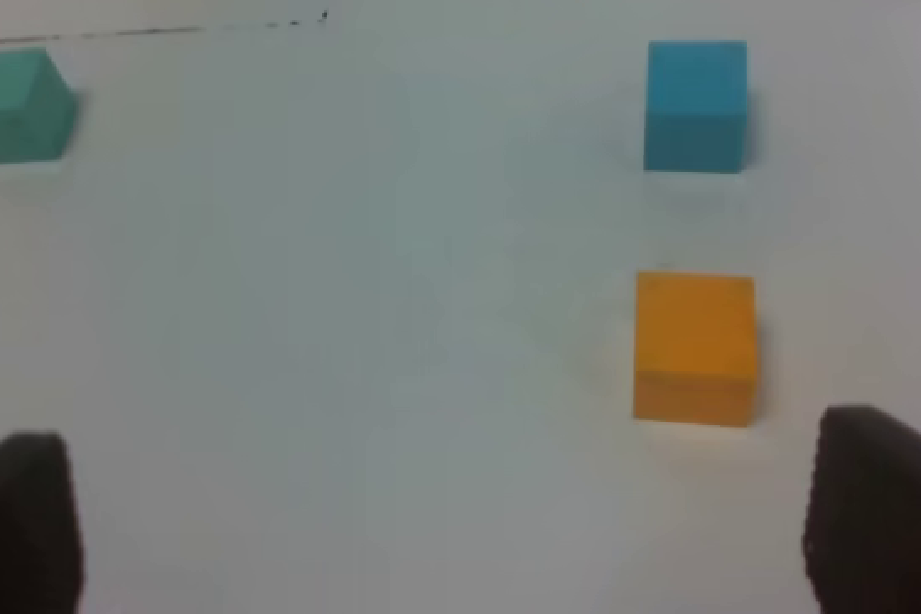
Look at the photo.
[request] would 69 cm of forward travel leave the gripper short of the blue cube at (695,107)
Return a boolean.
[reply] false
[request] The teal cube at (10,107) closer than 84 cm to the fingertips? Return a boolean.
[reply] true
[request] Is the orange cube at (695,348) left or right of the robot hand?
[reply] right
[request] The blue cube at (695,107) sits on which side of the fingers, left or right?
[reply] right
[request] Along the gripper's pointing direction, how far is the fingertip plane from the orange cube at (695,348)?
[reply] 20.5 cm
